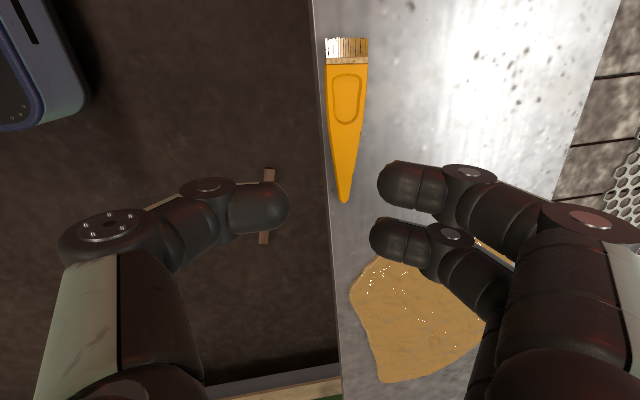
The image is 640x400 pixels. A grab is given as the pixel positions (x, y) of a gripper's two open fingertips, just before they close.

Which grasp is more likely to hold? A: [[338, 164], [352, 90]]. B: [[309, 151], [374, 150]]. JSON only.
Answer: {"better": "B", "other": "too_narrow"}

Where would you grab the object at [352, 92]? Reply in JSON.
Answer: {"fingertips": [[313, 130], [374, 127]]}

